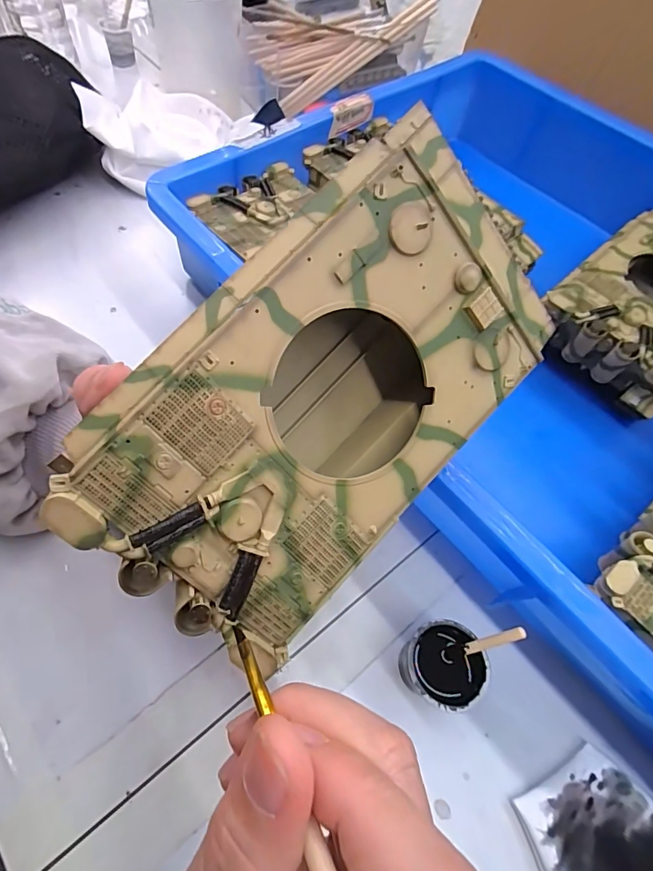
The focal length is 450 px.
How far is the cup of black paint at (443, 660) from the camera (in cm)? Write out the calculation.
Edge pixels: (444, 619), (445, 709)
True size ≈ 4.4 cm
Size in the image = √((445 − 444)² + (709 − 619)²) = 90 px
Distance from the camera = focal length × true size / size in the image = 450 × 4.4 / 90 = 22.0 cm
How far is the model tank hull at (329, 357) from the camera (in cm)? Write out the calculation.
Edge pixels: (473, 187), (127, 594)
True size ≈ 18.9 cm
Size in the image = √((473 − 127)² + (594 − 187)²) = 534 px
Distance from the camera = focal length × true size / size in the image = 450 × 18.9 / 534 = 15.9 cm
